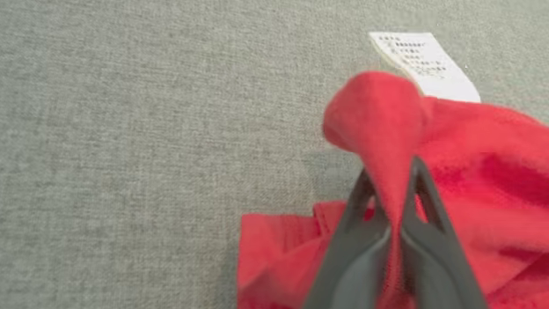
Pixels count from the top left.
Prompt: How far apart are the point at (355,234) and the point at (56,267) in real space, point to point, in millimeters? Number only.
Response: 98

Prompt: From this vantage point, how far off is the point at (355,234), in millimeters? Number only.
Response: 78

Prompt: Would you say the point at (188,0) sits under 500 millimeters away from the camera?
Response: Yes.

Prompt: Taking depth into account, what's the distance between the point at (188,0) and the point at (222,200), in millimeters? Number only.
Response: 98

